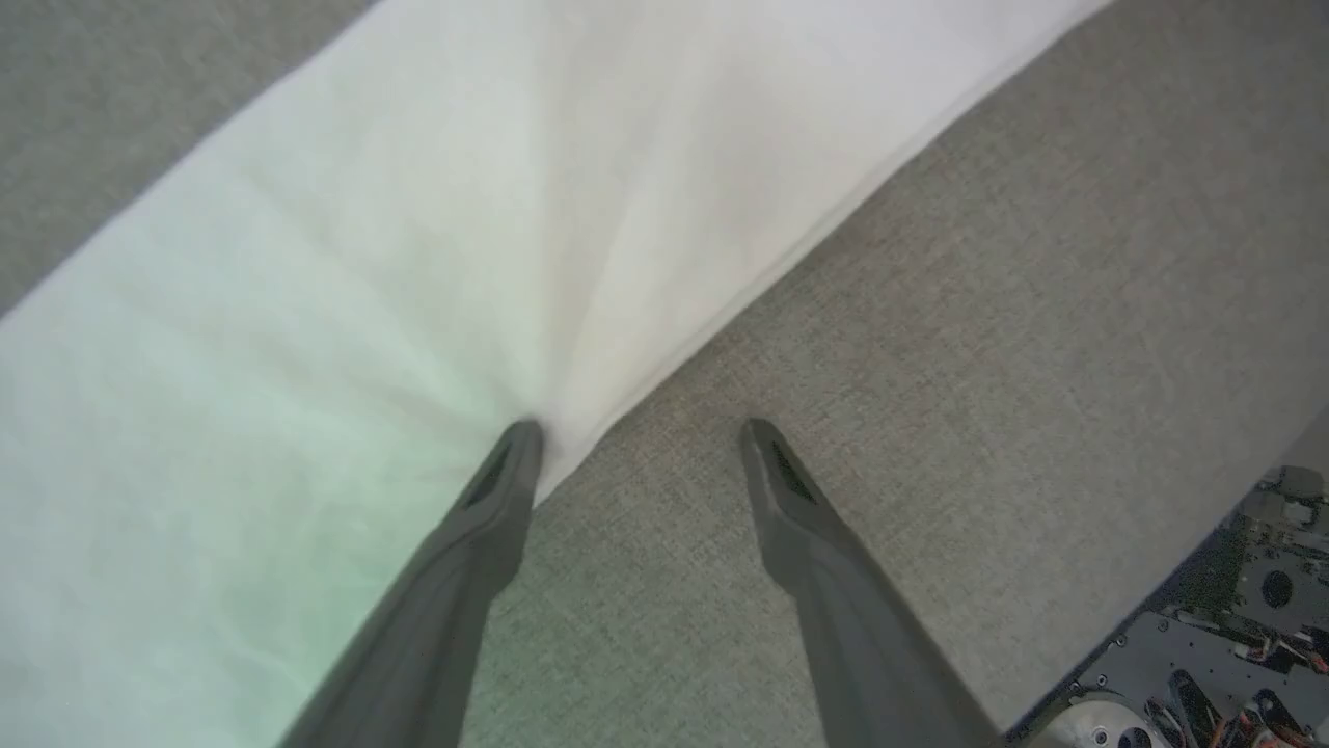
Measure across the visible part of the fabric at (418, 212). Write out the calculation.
True size ≈ 9.1 cm
Opposite edges: (294, 73), (608, 426)
Size in pixels = √((608 - 294)² + (426 - 73)²) = 472 px
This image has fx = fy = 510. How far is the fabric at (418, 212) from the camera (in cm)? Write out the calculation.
Depth = focal length × true size / size in pixels = 510 × 9.1 / 472 = 9.8 cm
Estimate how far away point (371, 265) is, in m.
0.094
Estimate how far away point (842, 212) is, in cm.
10.2
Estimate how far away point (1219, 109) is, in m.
0.112
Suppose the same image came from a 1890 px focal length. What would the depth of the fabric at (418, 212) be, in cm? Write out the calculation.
Depth = focal length × true size / size in pixels = 1890 × 9.1 / 472 = 36.4 cm
